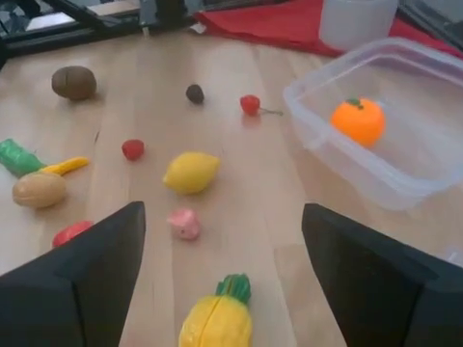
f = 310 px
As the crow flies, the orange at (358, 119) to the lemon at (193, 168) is 17.2 cm.
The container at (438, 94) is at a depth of 38.1 cm.
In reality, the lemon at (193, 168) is 4.6 cm wide.
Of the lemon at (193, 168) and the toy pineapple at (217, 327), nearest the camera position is the toy pineapple.
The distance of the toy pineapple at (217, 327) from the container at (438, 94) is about 38.5 cm.
